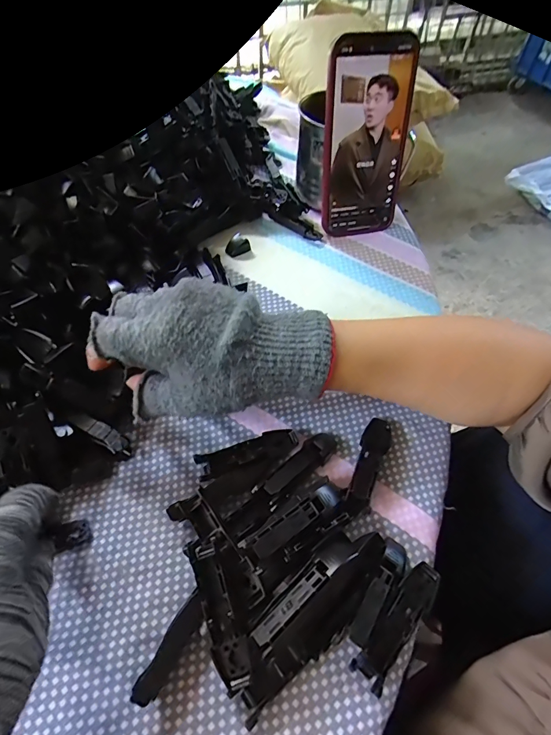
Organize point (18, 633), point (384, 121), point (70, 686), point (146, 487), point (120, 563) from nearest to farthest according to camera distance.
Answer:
point (18, 633) → point (70, 686) → point (120, 563) → point (146, 487) → point (384, 121)

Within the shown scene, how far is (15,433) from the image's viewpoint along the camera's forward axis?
0.793ft

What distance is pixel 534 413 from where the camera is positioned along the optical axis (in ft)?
0.878

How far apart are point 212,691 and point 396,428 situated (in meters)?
0.191

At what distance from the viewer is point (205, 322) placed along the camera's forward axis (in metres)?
0.231

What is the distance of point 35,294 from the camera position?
10.64 inches

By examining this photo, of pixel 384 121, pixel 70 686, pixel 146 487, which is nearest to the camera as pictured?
pixel 70 686

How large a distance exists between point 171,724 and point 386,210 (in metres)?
0.433

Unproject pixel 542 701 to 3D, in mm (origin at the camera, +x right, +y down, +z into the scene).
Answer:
(135, 168, 201)

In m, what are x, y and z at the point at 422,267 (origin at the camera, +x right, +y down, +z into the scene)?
(0.144, -0.098, 0.391)

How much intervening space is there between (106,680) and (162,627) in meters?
0.034

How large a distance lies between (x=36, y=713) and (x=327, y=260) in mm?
379

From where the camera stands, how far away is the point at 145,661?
0.208m

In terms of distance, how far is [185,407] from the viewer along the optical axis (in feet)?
0.797

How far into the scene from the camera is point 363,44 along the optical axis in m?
0.321

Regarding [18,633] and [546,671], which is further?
[546,671]

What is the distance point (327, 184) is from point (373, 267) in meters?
0.091

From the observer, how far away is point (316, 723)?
19.8 centimetres

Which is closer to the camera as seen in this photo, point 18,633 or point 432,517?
point 18,633

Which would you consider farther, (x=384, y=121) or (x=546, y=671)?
(x=384, y=121)

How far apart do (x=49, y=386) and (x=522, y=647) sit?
32.5 centimetres

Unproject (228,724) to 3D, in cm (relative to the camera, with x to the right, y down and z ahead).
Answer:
(-2.3, 17.6, 19.7)

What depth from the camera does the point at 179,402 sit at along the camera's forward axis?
24.3 centimetres
